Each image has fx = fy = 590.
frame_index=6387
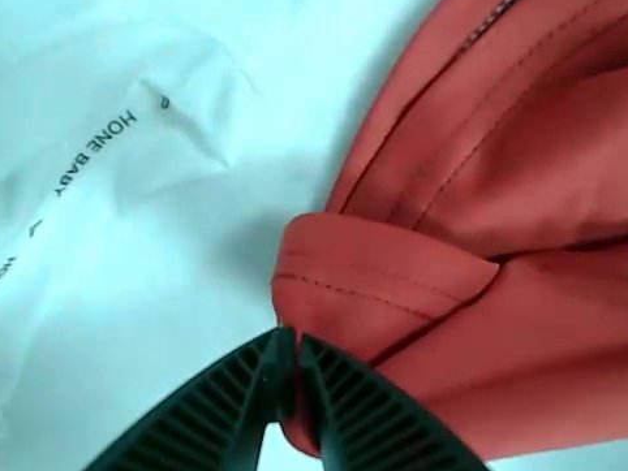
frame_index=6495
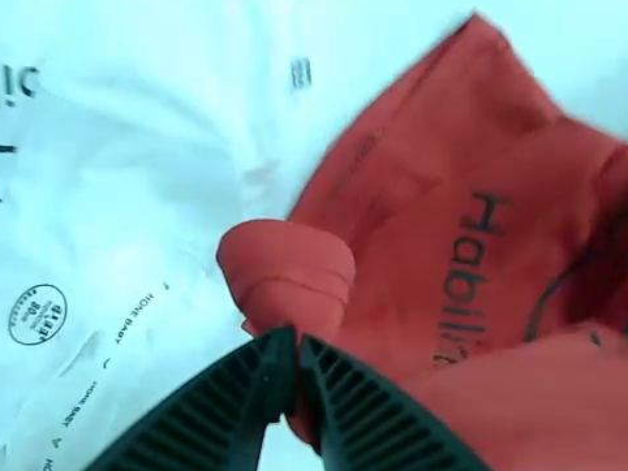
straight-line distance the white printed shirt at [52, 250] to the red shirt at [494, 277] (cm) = 19.3
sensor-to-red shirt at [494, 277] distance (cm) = 25.7
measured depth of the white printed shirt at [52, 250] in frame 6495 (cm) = 25.8
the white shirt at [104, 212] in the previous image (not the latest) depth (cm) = 15.2
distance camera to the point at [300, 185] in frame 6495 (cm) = 27.0
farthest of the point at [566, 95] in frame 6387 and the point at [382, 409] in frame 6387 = point at [566, 95] in frame 6387
